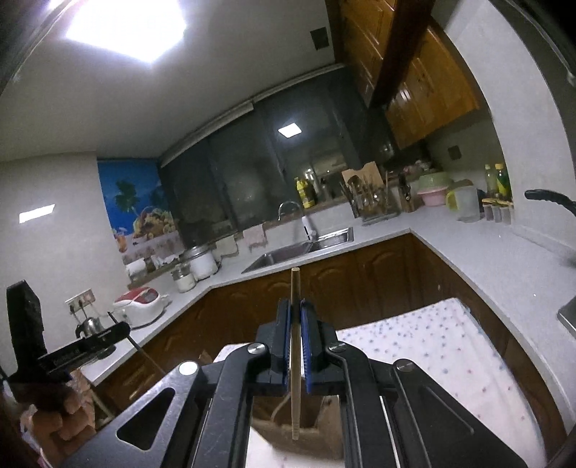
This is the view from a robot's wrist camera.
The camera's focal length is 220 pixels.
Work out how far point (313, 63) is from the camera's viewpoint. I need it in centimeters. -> 145.4 centimeters
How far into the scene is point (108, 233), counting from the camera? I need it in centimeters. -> 131.4 centimeters
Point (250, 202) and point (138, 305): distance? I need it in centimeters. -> 139.4 centimeters
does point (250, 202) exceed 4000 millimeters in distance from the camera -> no
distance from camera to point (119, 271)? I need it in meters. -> 1.340 meters
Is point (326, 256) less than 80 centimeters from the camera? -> no
